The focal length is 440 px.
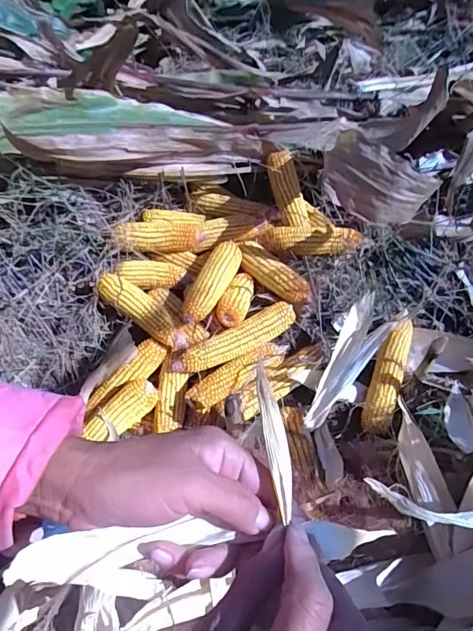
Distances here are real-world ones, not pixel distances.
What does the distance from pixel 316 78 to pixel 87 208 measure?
2.004ft

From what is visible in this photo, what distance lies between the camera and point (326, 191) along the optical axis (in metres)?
0.656

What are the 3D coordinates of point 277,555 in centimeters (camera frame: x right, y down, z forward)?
(2.0, 11.8, 21.1)

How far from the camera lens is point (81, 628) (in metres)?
0.474

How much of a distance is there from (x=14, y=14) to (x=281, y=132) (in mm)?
591

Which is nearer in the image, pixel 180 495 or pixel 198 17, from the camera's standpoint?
pixel 180 495

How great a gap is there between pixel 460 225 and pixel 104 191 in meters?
0.635

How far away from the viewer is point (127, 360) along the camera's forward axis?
73.3cm

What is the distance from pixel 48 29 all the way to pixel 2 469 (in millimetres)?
984

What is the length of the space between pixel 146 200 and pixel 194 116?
0.637ft

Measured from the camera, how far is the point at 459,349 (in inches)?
29.88

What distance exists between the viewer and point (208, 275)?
2.400 ft

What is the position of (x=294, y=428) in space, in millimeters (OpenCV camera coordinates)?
(91, 178, 689)

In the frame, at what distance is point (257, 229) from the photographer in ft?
2.750

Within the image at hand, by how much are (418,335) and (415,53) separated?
979 millimetres

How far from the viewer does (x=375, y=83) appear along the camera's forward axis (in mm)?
938

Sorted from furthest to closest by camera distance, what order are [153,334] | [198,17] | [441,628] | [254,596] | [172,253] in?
1. [198,17]
2. [172,253]
3. [153,334]
4. [441,628]
5. [254,596]

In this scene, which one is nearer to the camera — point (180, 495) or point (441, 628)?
point (180, 495)

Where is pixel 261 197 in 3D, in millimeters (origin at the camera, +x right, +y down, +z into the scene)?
(49, -230, 887)

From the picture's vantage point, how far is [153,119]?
858 mm

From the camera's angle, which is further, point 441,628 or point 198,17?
point 198,17

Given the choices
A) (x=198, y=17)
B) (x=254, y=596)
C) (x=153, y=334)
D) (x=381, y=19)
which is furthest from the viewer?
(x=381, y=19)

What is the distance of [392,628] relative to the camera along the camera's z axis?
53.4 cm
